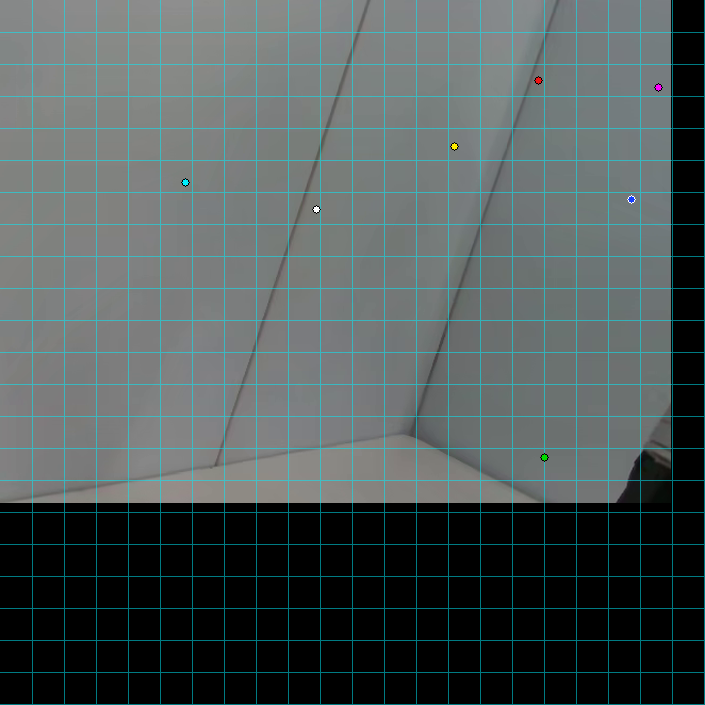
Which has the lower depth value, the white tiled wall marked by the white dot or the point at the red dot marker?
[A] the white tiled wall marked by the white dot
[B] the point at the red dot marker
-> [A] the white tiled wall marked by the white dot
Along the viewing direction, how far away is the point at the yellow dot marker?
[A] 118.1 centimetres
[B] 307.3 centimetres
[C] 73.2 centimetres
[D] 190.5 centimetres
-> [C] 73.2 centimetres
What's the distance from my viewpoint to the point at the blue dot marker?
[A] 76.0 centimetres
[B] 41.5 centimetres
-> [A] 76.0 centimetres
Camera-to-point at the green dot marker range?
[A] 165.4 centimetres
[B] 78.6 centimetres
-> [B] 78.6 centimetres
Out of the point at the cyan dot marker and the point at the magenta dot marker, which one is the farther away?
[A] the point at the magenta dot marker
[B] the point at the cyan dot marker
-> [A] the point at the magenta dot marker
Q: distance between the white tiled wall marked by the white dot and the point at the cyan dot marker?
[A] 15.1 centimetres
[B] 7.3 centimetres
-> [A] 15.1 centimetres
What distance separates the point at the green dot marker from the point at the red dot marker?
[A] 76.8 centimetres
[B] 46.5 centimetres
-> [B] 46.5 centimetres
